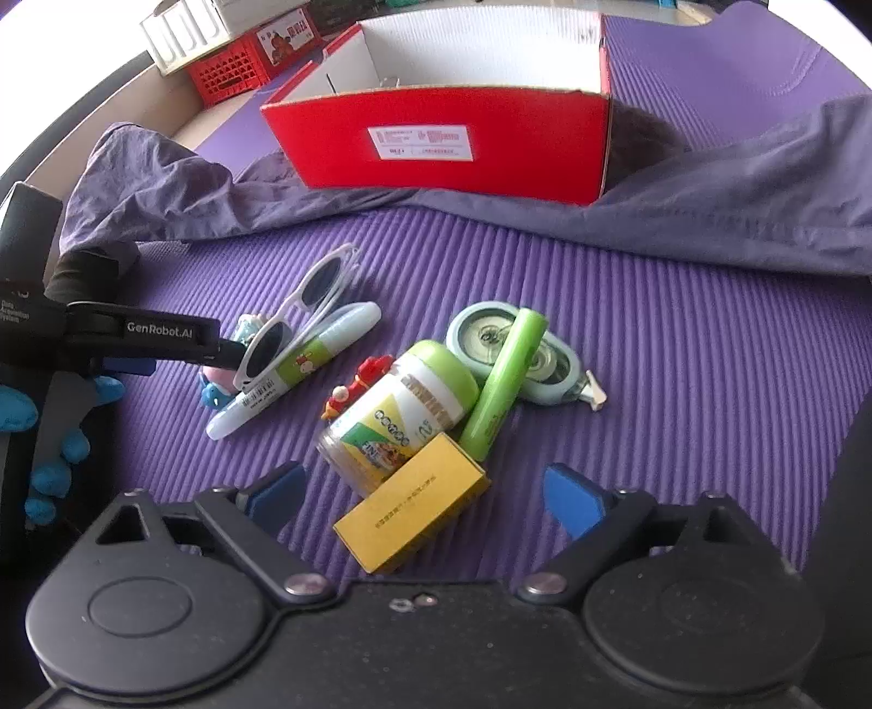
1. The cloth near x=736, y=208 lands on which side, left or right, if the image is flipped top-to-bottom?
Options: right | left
right
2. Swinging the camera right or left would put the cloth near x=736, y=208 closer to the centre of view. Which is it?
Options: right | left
right
